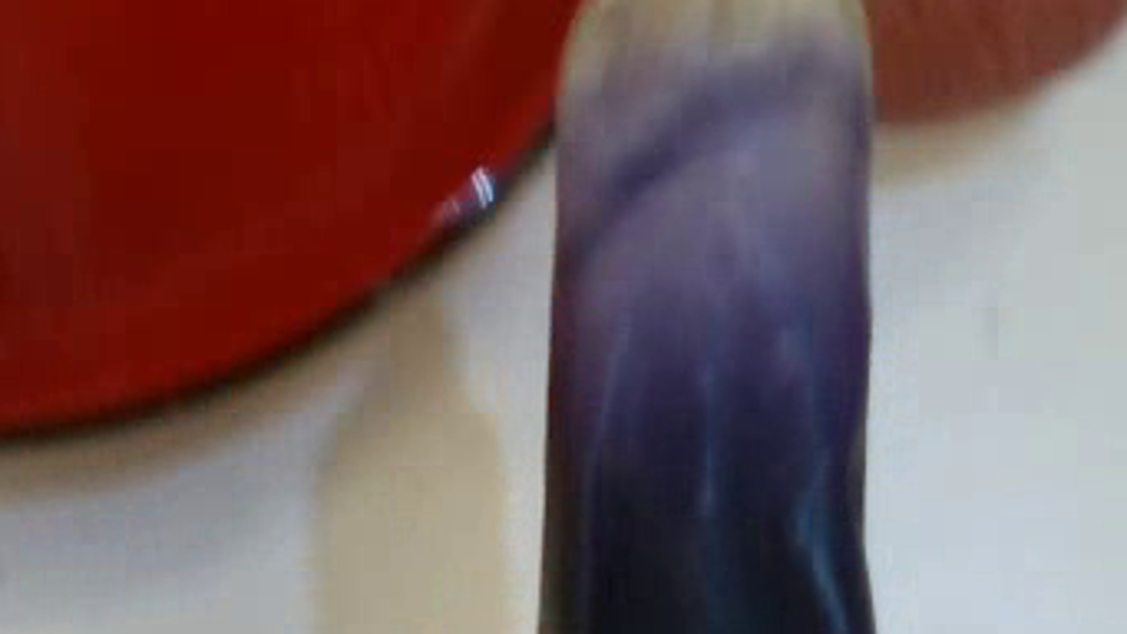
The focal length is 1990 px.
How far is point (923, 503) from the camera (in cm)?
33.2
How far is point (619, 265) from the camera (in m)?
0.160
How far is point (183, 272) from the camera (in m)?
0.341
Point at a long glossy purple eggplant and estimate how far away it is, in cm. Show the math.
Position in the image: (708, 602)
Edge pixels: (551, 454), (865, 447)
Apparent size = √((865 - 551)² + (454 - 447)²) = 314 px
Real size ≈ 2.5 cm
Distance = focal length · real size / apparent size = 1990 · 2.5 / 314 = 15.8 cm
